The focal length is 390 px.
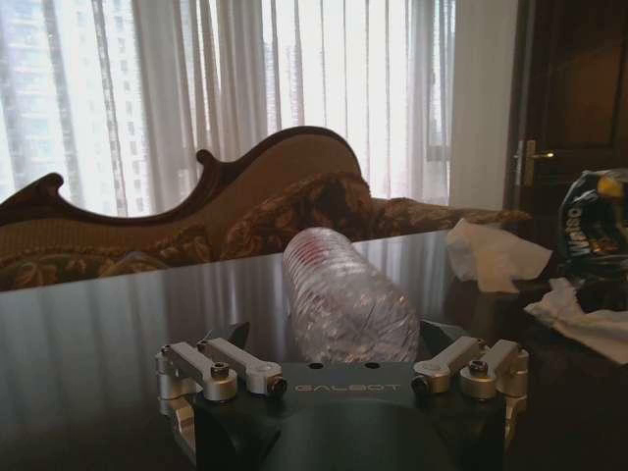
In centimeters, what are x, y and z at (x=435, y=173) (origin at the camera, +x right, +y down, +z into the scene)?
(96.2, -53.7, 309.6)

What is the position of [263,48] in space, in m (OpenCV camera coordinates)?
(-0.308, -1.147, 2.305)

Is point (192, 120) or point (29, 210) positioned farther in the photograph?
point (192, 120)

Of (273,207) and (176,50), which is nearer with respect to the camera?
(273,207)

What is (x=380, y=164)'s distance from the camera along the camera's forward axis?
2.804m

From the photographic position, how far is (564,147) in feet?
6.866

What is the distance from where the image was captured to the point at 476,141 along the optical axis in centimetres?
229.2

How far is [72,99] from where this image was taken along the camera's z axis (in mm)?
1857

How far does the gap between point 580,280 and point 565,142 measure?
2079mm

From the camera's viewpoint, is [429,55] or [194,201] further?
[429,55]

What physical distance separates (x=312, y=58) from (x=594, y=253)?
2373 millimetres

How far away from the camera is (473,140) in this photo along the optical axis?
2.312m

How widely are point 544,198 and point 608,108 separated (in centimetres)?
62.5

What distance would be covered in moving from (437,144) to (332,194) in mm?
1779

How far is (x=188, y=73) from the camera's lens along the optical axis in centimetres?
210.3

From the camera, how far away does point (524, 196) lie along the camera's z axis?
2086mm

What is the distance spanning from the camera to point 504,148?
2.132 metres

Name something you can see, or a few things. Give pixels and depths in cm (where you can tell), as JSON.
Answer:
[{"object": "bottle", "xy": [342, 306]}, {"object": "tissue", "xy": [496, 255], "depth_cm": 37.1}]
